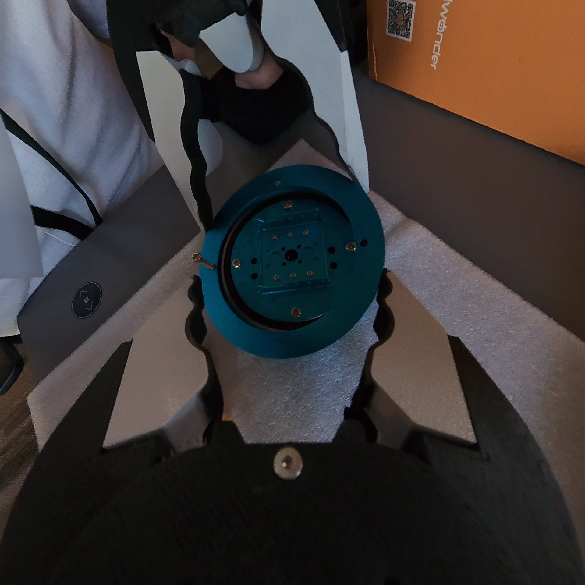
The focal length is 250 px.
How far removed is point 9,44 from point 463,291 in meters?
0.351

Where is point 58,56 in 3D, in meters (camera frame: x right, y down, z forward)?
(-0.187, -0.188, 0.196)

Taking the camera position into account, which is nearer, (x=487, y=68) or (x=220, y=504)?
(x=220, y=504)

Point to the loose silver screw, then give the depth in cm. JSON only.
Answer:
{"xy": [202, 260], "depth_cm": 15.8}

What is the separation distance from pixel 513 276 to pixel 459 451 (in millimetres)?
126

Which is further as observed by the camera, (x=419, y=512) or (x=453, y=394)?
(x=453, y=394)

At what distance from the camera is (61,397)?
19.7 centimetres

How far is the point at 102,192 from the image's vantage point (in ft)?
0.850

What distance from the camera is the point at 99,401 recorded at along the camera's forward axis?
0.066 meters

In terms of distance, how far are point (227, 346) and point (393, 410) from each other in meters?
0.129

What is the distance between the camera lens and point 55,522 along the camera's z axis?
4.6 centimetres

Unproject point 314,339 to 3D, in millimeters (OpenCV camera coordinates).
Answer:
(12, 25, 131)

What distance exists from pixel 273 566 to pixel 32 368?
29.1 cm

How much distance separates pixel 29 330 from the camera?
0.234m

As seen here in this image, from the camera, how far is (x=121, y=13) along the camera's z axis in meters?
0.122

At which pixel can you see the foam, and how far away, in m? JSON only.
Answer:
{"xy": [459, 285], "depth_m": 0.142}

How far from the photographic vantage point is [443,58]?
15.1 cm

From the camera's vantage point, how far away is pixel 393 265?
15.5 centimetres

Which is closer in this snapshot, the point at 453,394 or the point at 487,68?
the point at 453,394
